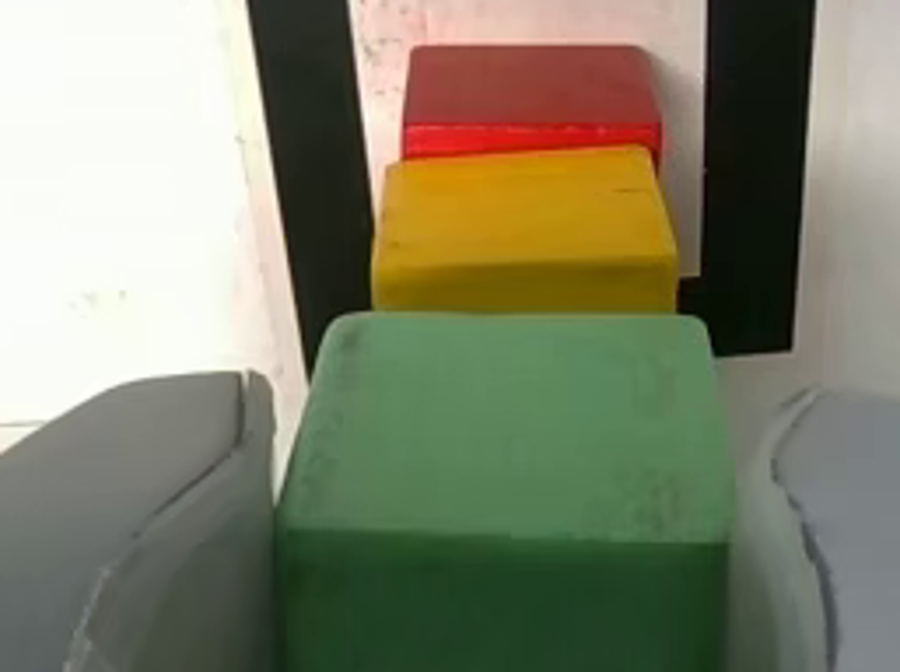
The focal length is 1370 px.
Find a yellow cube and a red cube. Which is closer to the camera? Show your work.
Yellow cube: pixel (502, 232), depth: about 19.0 cm
Red cube: pixel (471, 96), depth: about 22.2 cm
Comparison: 19.0 < 22.2
Closer: yellow cube
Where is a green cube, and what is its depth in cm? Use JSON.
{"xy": [478, 568], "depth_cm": 11.0}
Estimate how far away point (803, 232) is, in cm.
25.7
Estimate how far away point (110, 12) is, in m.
0.247
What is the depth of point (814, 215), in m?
0.254
